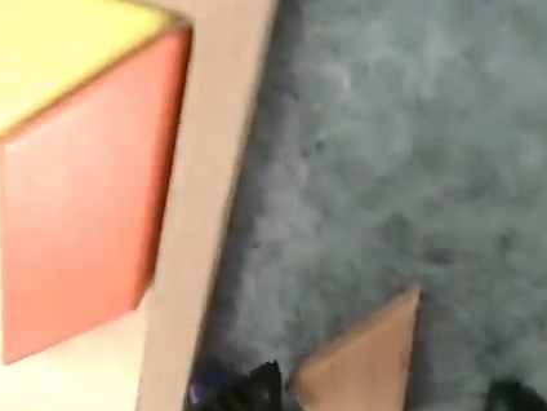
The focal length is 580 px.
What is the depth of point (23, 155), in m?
0.10
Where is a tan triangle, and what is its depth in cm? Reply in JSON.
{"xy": [351, 385], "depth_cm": 11.6}
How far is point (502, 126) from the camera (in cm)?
9.3
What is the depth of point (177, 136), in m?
0.10
